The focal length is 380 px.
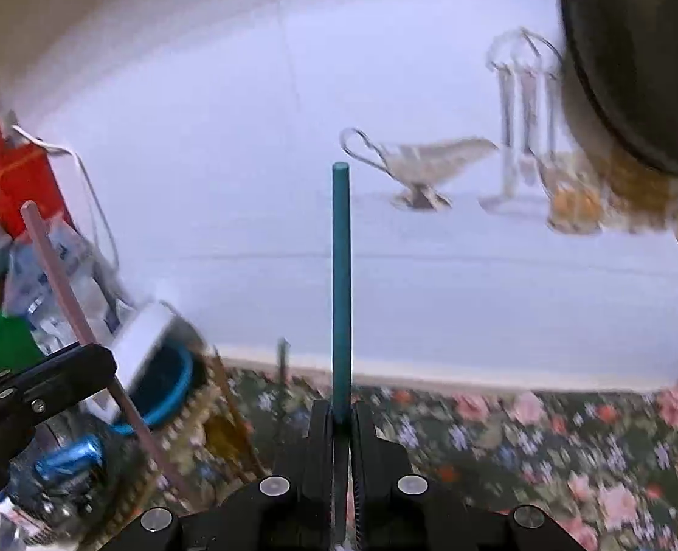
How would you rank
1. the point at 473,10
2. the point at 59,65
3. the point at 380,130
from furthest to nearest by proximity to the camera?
the point at 59,65 > the point at 380,130 > the point at 473,10

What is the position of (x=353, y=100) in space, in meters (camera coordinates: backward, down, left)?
(-0.301, -0.152, -0.013)

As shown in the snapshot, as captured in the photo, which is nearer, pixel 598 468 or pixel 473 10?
pixel 473 10

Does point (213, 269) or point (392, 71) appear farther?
point (213, 269)

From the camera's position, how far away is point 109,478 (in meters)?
0.368

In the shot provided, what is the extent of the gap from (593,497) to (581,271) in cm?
24.9

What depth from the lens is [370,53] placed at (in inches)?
10.76

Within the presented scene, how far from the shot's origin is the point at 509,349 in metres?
0.391

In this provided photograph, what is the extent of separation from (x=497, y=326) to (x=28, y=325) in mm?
569

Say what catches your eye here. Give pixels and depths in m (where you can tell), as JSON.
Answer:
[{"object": "dark pan", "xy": [661, 40]}, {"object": "pink chopstick", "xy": [64, 289]}, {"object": "teal chopstick", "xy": [341, 283]}, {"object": "red box", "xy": [16, 180]}, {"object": "cloth", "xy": [528, 453], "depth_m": 0.358}]

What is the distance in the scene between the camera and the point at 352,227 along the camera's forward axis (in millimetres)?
373

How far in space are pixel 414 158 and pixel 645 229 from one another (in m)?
0.235

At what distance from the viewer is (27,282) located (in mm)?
357

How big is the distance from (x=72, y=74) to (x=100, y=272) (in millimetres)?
325

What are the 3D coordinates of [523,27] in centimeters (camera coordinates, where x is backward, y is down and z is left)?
(-22.2, -20.0, -14.3)

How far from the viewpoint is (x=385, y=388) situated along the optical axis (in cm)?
45.9

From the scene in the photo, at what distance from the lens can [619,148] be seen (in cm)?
24.3

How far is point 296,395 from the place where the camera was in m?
0.499
